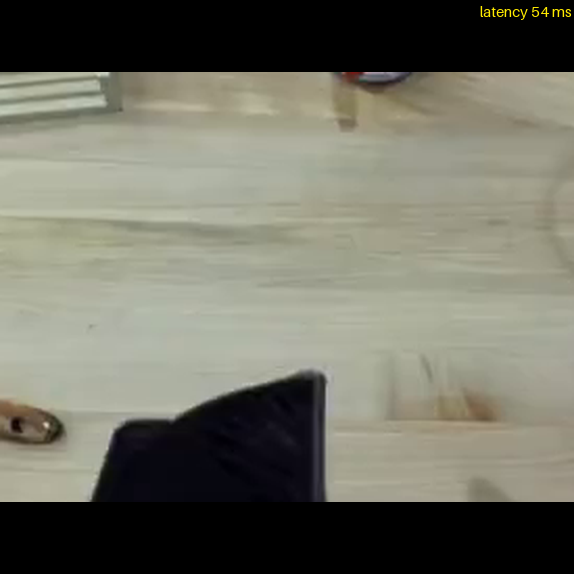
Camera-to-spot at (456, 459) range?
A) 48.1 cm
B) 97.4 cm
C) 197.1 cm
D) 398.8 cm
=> A
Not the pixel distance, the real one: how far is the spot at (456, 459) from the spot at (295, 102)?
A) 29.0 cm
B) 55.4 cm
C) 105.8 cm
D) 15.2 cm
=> A
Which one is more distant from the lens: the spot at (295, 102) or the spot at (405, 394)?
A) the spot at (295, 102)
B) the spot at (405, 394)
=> A
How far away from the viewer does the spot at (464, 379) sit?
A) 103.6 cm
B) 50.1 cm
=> B
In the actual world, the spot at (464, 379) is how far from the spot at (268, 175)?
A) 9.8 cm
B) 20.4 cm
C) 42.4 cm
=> B
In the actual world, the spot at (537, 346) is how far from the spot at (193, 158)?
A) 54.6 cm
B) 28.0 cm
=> B
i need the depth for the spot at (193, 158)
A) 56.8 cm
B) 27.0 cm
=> A
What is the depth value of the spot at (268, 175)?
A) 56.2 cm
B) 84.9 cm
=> A
